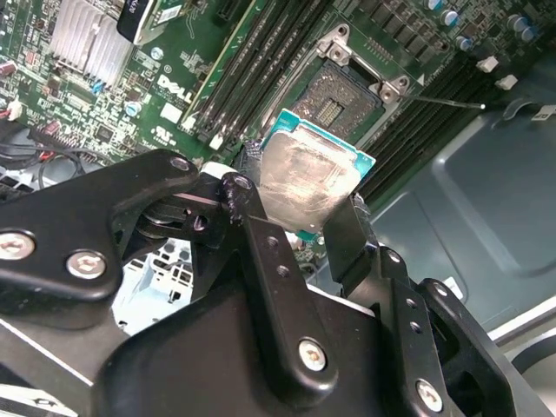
**Question:** Find which of point x=72, y=60 and the cpu @ x=314, y=177 lies farther from the camera. Answer in JSON.
**Answer:** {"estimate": "point x=72, y=60"}

**Question:** From where the camera stands, is point x=393, y=348 or point x=88, y=23 closer? Answer in JSON.
**Answer:** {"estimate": "point x=393, y=348"}

**Question:** Point x=215, y=50: how much farther than point x=363, y=400 (meters)? Answer in JSON.
**Answer:** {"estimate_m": 0.163}

**Question:** Checking: how far is the cpu @ x=314, y=177 from point x=228, y=143 (meters)? Answer in JSON.
**Answer:** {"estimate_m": 0.137}

**Question:** Along the viewing direction, how far away is point x=515, y=90 (meters)? Answer in JSON.
**Answer:** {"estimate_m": 0.233}

**Question:** Where along the depth axis is point x=228, y=143, counting from the camera (meters)? Answer in JSON.
**Answer:** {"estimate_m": 0.263}

**Question:** How far do you reckon point x=363, y=400 is from point x=72, y=60 (meters)? Answer in JSON.
**Answer:** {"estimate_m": 0.261}

